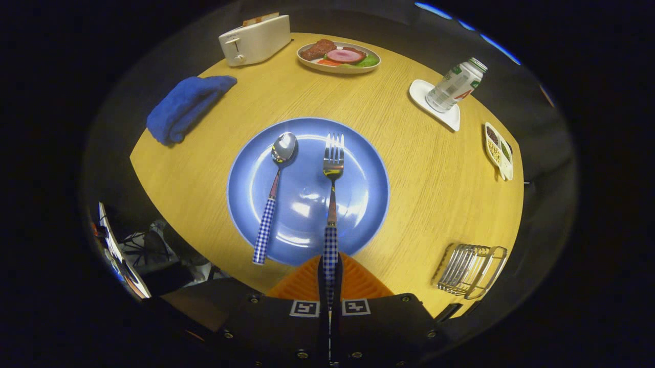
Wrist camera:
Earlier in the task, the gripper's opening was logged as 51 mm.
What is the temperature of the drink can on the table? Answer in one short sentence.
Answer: I can't tell the can's temperature from a photo.
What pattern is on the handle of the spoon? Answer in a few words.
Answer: Blue and white checks
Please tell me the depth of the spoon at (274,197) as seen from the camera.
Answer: 19.7 centimetres.
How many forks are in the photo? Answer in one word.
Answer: One
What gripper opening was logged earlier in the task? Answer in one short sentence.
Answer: The logged gripper opening was 51 mm.
